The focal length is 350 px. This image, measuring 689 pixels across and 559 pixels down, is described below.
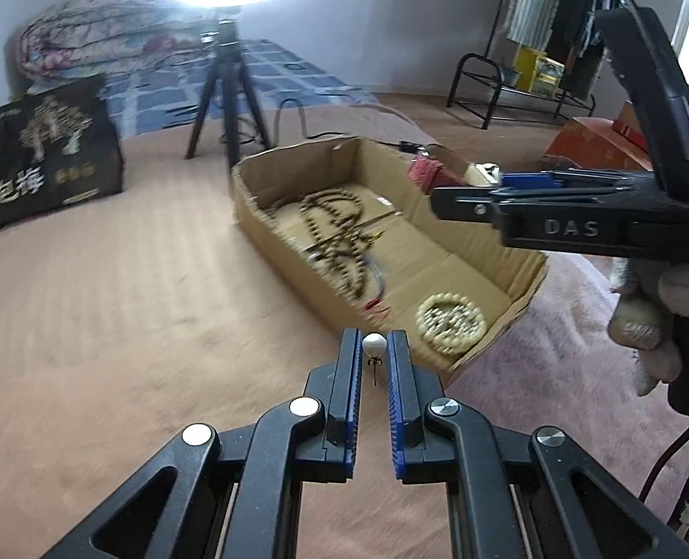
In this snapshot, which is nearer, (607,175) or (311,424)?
(311,424)

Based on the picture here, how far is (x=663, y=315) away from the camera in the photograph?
112mm

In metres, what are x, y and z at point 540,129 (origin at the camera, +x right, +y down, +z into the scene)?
(1.347, -1.025, 1.952)

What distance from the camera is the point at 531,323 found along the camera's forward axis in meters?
0.297

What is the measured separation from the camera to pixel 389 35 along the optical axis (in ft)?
5.122

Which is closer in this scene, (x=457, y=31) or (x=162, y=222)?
(x=162, y=222)

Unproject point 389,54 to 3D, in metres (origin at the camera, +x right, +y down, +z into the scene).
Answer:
(0.235, -1.275, 1.654)

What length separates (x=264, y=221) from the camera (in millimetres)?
251

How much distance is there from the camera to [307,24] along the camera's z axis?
134.5 cm

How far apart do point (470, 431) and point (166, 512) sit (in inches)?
2.62

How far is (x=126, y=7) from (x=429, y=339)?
1132mm

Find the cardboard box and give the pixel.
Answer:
(524,283)

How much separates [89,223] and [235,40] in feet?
0.850

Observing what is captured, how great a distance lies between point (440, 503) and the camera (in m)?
0.182

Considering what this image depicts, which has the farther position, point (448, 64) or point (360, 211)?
point (448, 64)

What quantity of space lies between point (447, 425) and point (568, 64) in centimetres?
269.0

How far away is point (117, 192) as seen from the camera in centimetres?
35.1

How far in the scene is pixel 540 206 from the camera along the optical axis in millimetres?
110
